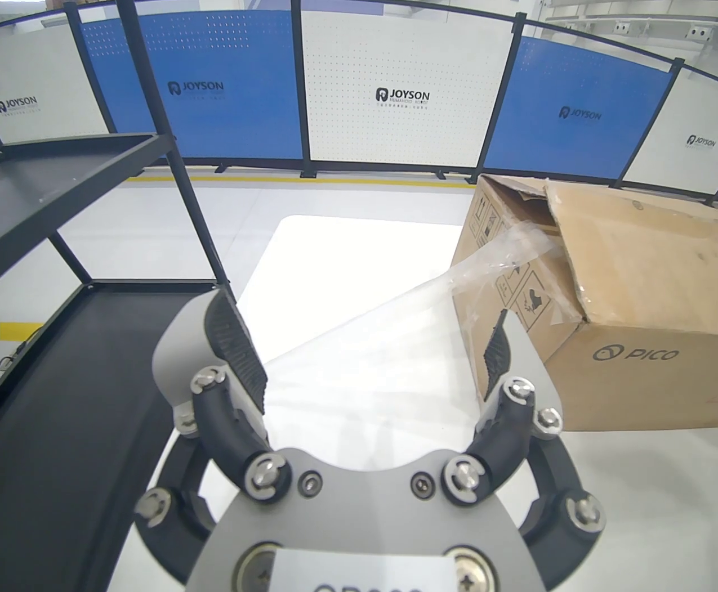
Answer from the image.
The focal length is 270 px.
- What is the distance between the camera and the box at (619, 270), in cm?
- 17.0 cm
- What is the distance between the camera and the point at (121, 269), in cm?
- 126.9 cm
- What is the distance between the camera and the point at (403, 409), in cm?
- 27.3 cm
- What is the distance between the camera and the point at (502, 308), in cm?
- 24.3 cm
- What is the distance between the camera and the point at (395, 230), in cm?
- 51.9 cm
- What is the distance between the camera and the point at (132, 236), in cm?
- 147.0 cm
